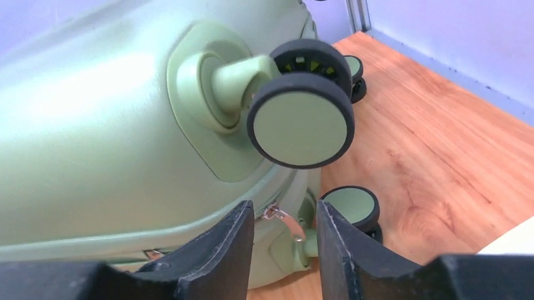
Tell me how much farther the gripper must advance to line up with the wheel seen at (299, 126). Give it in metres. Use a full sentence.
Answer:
The forward distance from the fingertips along the gripper's pointing direction to the wheel seen at (299, 126) is 0.032 m.
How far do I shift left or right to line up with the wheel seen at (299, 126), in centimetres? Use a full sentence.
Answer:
The arm's lateral step to align the jaws with the wheel seen at (299, 126) is 1.3 cm right.
